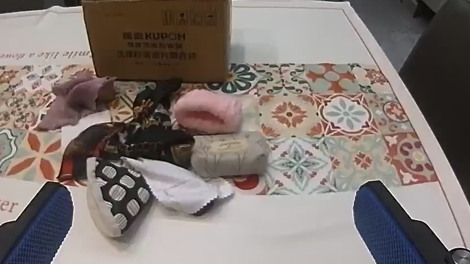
Say someone nudges the cardboard box seen at <149, 24> straight toward the middle of the picture. Would it slide right or left?
right

Suppose the picture is shown in a mirror. Does the cardboard box seen at <149, 24> then appear on the left?
no

